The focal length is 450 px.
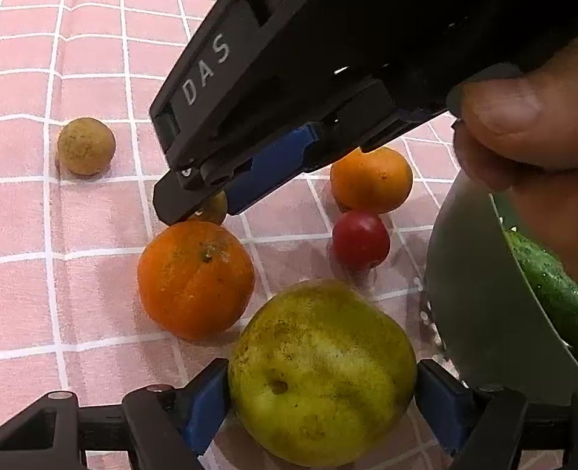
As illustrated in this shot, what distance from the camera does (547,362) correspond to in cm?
16.0

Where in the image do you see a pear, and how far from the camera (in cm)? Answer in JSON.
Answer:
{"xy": [319, 372], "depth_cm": 11.5}

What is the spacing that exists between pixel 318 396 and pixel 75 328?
0.332 feet

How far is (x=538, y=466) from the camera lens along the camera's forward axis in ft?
0.66

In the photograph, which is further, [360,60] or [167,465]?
[360,60]

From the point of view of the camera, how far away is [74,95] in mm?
222

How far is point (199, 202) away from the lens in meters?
0.16

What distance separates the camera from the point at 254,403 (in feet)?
0.39

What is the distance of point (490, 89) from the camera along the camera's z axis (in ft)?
0.25

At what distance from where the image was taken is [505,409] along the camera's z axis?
0.274 ft

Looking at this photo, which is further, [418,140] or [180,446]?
[418,140]

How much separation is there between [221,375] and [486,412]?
0.08 m

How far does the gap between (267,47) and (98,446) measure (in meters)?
0.09

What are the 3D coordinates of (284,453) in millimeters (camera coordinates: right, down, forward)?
(-2, 62, 120)

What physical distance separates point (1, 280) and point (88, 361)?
5.0 centimetres

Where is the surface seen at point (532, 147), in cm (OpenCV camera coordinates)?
(4.4, -1.7, 7.3)

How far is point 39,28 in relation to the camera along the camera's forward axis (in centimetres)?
23.9

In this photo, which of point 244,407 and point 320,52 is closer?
point 320,52
